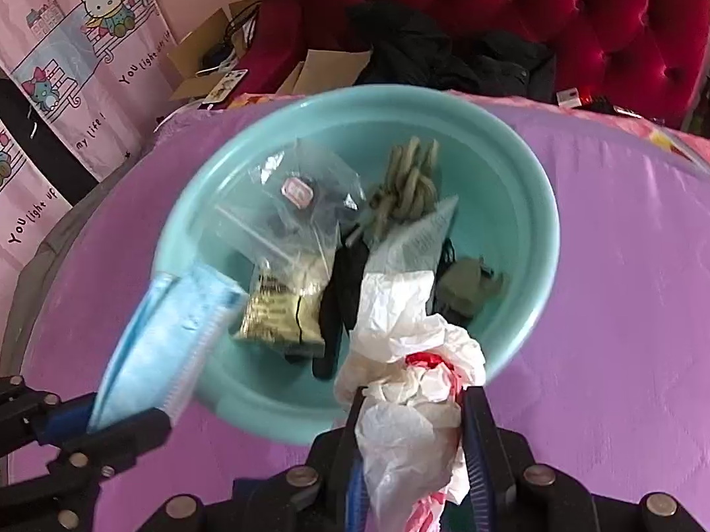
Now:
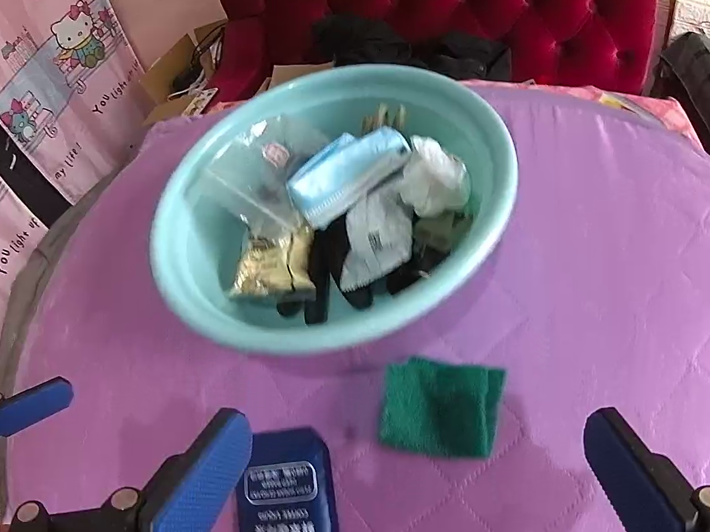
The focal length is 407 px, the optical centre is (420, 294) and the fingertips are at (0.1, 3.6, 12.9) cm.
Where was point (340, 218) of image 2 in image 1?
[357, 266]
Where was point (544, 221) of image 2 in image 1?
[577, 278]
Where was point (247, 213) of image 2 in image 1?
[257, 252]
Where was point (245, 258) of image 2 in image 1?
[252, 300]
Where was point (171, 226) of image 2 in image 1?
[173, 259]
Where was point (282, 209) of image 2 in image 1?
[295, 250]
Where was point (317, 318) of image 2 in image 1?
[325, 373]
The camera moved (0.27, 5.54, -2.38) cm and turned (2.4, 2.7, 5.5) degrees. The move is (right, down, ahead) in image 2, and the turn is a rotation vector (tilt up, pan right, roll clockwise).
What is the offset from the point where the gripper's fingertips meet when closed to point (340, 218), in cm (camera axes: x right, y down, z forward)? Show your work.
Same point in image 1: (357, 266)
Lens distortion: small
Without the rotation = (357, 266) rotated by (-2.4, -2.7, -5.5) degrees = (336, 290)
Disparity in y = 290 - 218 = 72 px
Pixels from centre = 290 - 294 = -4 px
Depth = (focal length · move down - pixels from centre · move ahead) / disparity = (407 · 5.54 - (-4) · (-2.38)) / 72 = (2254.78 - 9.52) / 72 = 2245.26 / 72 = 31.2 cm
Right of the camera ≈ -6.3 cm
Down from the camera ≈ -6.0 cm
From the fingertips = (right, down, depth) - fingertips = (-6.3, -6.0, 31.2) - (0.1, 3.6, 12.9) = (-6.4, -9.6, 18.3) cm
Between the fingers? no
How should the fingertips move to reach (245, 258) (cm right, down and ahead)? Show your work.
Same point in image 1: (252, 300)
Lens distortion: small
Without the rotation = (252, 300) rotated by (-2.4, -2.7, -5.5) degrees = (231, 335)
Disparity in y = 335 - 258 = 77 px
Pixels from centre = 335 - 294 = 41 px
Depth = (focal length · move down - pixels from centre · move ahead) / disparity = (407 · 5.54 - 41 · (-2.38)) / 77 = (2254.78 - (-97.58)) / 77 = 2352.36 / 77 = 30.6 cm
Right of the camera ≈ -14.2 cm
Down from the camera ≈ -2.9 cm
From the fingertips = (right, down, depth) - fingertips = (-14.2, -2.9, 30.6) - (0.1, 3.6, 12.9) = (-14.3, -6.5, 17.7) cm
Between the fingers? no
